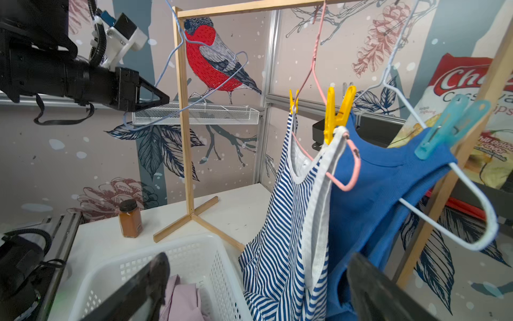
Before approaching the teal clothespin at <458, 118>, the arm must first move sixteen centimetres to the right and five centimetres up.
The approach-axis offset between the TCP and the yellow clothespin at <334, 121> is twelve centimetres.
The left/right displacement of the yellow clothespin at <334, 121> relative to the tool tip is eight centimetres to the right.
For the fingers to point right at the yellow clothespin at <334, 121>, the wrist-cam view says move up.
